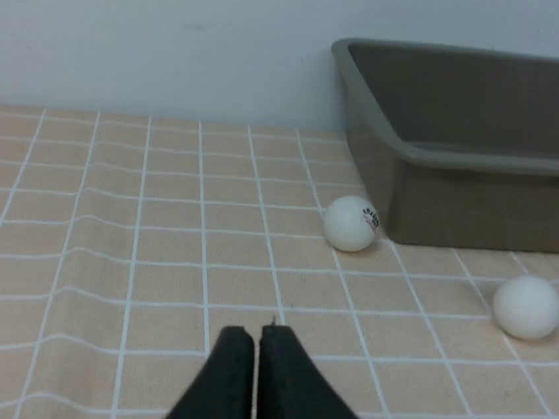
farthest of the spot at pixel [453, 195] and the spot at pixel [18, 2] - the spot at pixel [18, 2]
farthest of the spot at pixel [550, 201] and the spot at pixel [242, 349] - the spot at pixel [550, 201]
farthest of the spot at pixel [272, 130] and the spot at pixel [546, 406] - the spot at pixel [272, 130]
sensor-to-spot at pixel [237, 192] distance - 48.1 cm
